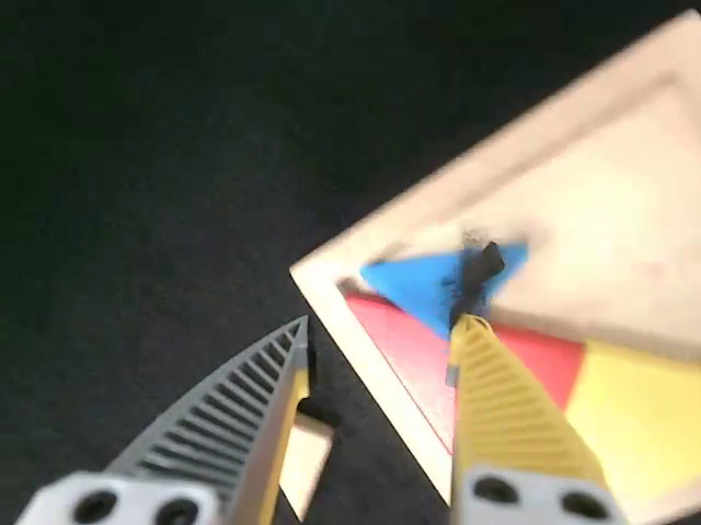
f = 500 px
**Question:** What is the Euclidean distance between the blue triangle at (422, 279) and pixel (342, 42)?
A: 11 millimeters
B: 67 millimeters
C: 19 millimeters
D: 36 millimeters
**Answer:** B

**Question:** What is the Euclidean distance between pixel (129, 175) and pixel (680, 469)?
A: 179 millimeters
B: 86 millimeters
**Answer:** A

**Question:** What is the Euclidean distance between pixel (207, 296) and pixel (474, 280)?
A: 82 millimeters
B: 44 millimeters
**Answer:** A

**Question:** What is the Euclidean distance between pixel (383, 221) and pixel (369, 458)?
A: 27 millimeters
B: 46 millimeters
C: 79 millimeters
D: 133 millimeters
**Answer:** C

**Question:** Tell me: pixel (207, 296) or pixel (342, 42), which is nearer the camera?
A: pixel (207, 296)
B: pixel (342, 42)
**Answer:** B

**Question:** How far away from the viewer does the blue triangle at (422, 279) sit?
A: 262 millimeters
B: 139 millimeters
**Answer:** B

